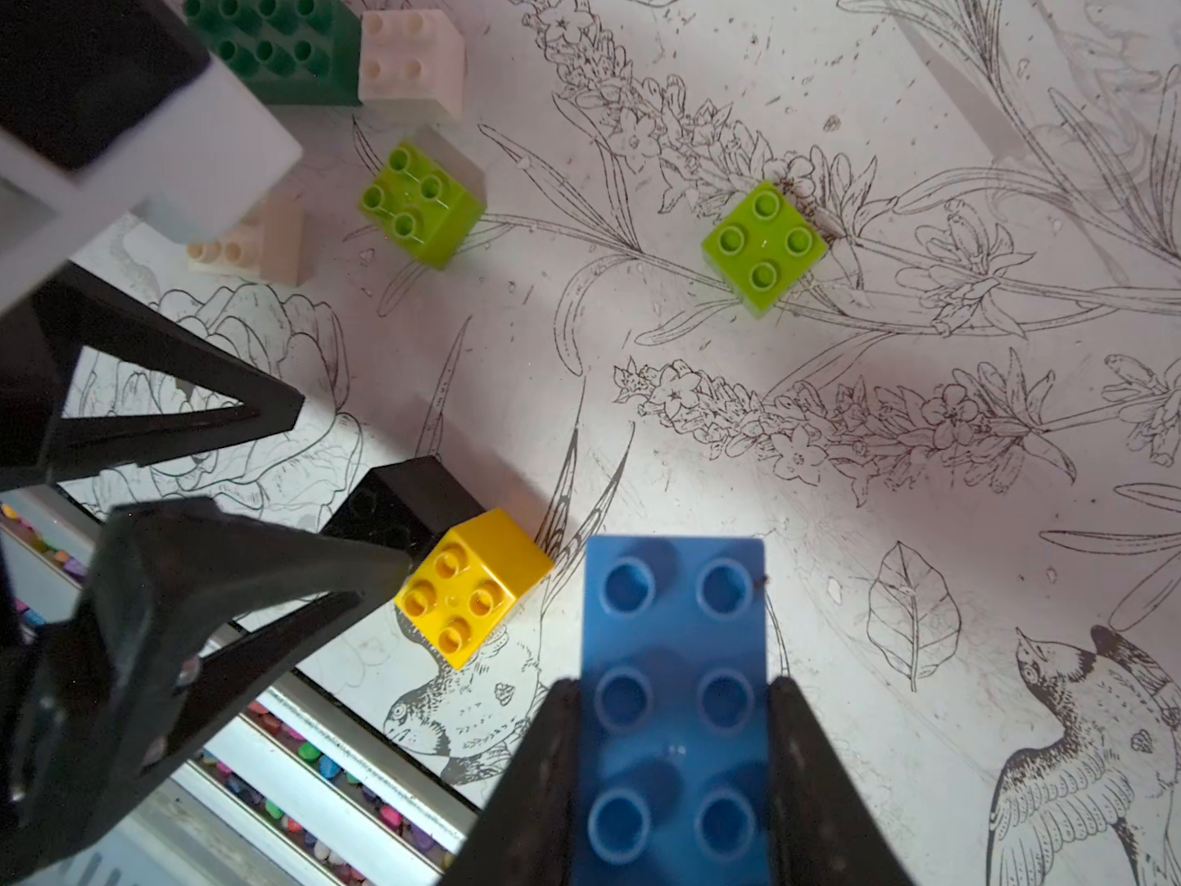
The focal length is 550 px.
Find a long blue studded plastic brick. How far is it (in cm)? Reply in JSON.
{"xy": [671, 805], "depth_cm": 8.4}
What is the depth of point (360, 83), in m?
0.21
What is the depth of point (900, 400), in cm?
20.5
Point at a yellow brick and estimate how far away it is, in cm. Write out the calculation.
Location: (486, 562)
Edges: (434, 549), (505, 613)
Size in the image = sqrt((505 - 434)**2 + (613 - 549)**2) = 96 px
Real size ~ 3.0 cm
Depth = focal length * real size / size in the image = 550 * 3.0 / 96 = 17.2 cm
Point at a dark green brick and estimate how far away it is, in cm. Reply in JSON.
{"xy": [284, 41], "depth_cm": 21.4}
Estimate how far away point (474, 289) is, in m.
0.22
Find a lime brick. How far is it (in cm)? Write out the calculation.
Location: (764, 246)
Edges: (728, 282), (799, 212)
Size in the image = sqrt((799 - 728)**2 + (282 - 212)**2) = 100 px
Real size ~ 3.2 cm
Depth = focal length * real size / size in the image = 550 * 3.2 / 100 = 17.6 cm
